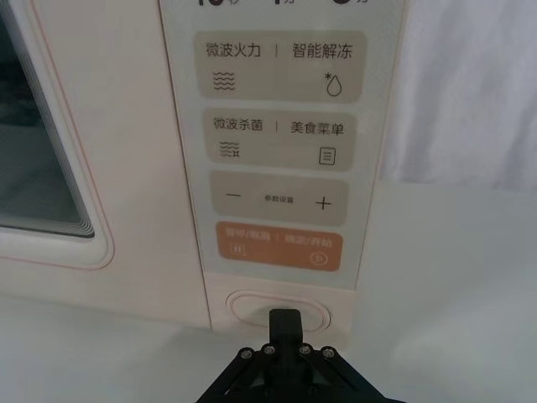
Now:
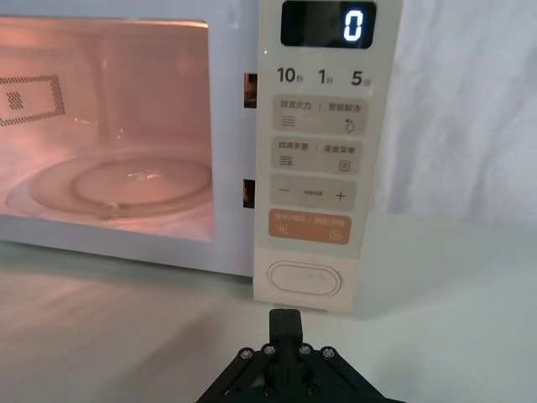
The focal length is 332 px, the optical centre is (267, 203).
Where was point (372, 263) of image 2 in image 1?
[379, 259]
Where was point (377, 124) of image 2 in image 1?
[384, 81]
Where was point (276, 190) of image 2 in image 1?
[221, 194]
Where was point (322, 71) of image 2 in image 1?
out of view
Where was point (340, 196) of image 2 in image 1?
[322, 203]
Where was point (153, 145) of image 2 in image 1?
hidden
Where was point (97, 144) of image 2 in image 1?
hidden
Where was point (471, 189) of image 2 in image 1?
[509, 147]
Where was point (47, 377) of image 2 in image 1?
out of view
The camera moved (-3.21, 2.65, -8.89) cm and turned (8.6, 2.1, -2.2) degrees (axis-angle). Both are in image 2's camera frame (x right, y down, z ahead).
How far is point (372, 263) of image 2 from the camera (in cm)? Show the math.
Match in image 1: (379, 259)
Lens distortion: small
With the camera's turn undone = (379, 259) rotated by (-8.6, -2.1, 2.2) degrees = (366, 315)
Shift in y = 315 - 263 = 52 px
Pixels from centre = 315 - 203 = 112 px
Depth = (focal length * move down - pixels from centre * move ahead) / shift = (332 * 2.65 - 112 * (-8.89)) / 52 = (879.8 - (-995.68)) / 52 = 1875.48 / 52 = 36.1 cm
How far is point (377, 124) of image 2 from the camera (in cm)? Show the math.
Match in image 1: (384, 81)
Lens distortion: small
With the camera's turn undone = (384, 81) rotated by (-8.6, -2.1, 2.2) degrees = (369, 140)
Shift in y = 140 - 124 = 16 px
Pixels from centre = 140 - 203 = -63 px
Depth = (focal length * move down - pixels from centre * move ahead) / shift = (332 * 2.65 - (-63) * (-8.89)) / 16 = (879.8 - 560.07) / 16 = 319.73 / 16 = 20.0 cm
